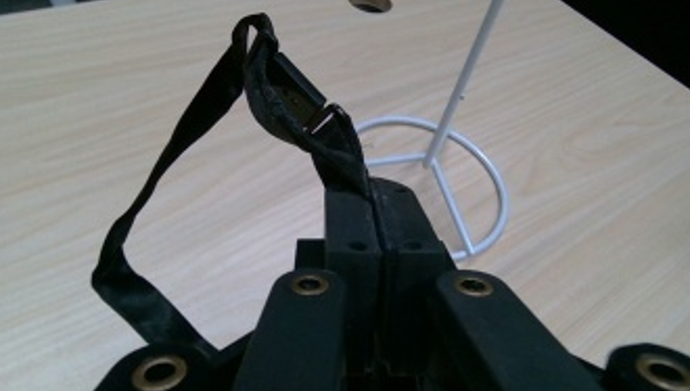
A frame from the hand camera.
**Do you think the point at [210, 55] or the point at [651, 371] is closer to the camera? Answer in JSON.**
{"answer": "point at [651, 371]"}

**The point at [446, 318] from the point at [15, 70], distance, in centimeters? Answer in JSON.**
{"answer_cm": 40.0}

**Order the point at [15, 70] and the point at [442, 76] by distance to the camera: which is closest? Answer in JSON.**
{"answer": "point at [15, 70]"}

**how far away is the point at [622, 78] from the camera in this shot
Give it in centimeters. Answer in JSON.**
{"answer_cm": 50.2}

**What's the straight distance from the point at [622, 78] over to the point at [210, 55], in centimeters? Answer in JSON.**
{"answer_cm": 43.0}

**Let me know the depth of the point at [446, 318]. Give it in centimeters. Answer in JSON.**
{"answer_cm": 7.2}

